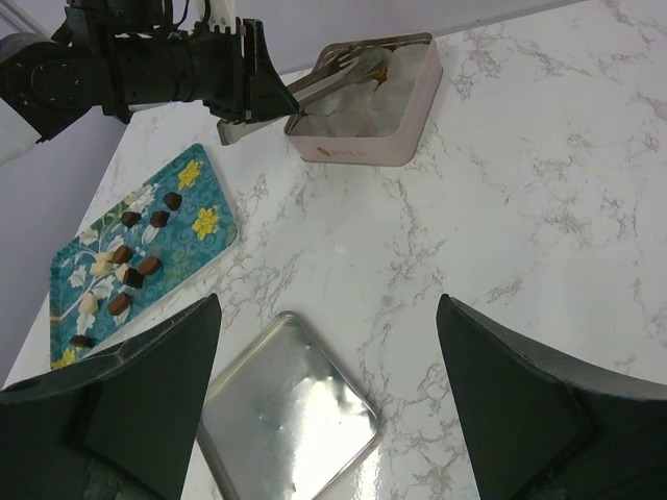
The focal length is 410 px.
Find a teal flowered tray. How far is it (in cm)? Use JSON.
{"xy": [200, 229], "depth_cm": 64.0}
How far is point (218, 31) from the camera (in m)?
0.39
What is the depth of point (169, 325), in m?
0.11
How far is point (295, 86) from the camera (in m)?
0.60
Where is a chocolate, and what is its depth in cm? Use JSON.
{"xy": [151, 263], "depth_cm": 63.3}
